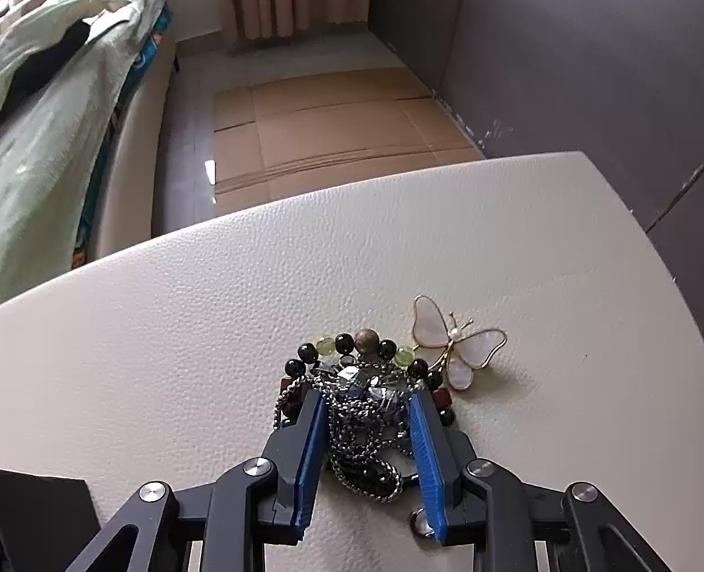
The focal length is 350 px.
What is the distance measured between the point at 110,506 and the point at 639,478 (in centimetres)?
23.2

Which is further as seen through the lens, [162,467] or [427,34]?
[427,34]

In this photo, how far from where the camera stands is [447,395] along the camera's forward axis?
0.12m

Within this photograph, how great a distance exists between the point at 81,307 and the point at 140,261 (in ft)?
0.13

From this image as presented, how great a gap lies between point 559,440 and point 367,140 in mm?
855

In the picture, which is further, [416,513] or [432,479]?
[416,513]

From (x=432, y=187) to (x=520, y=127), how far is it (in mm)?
673

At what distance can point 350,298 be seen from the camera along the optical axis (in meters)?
0.14

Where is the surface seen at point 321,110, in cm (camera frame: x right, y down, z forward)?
(-9.1, -50.3, 91.7)

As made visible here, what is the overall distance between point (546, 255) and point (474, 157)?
2.549ft

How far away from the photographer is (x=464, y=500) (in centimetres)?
6.6

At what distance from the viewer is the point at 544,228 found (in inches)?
6.52

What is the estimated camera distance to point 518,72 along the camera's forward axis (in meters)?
0.61

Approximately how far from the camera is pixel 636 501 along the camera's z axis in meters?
0.10

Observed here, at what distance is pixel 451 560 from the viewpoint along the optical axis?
9.4 centimetres

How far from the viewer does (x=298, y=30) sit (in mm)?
1123

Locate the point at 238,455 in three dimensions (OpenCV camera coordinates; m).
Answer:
(-0.042, 0.061, 0.113)

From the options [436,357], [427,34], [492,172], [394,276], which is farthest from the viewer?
[427,34]

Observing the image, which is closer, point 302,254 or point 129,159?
point 302,254

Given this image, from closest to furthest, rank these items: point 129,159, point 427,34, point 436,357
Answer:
point 436,357
point 129,159
point 427,34

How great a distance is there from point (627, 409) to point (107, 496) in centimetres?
23.2

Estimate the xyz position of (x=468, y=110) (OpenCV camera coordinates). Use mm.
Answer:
(311, -484, 839)

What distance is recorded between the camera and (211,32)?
3.567 ft
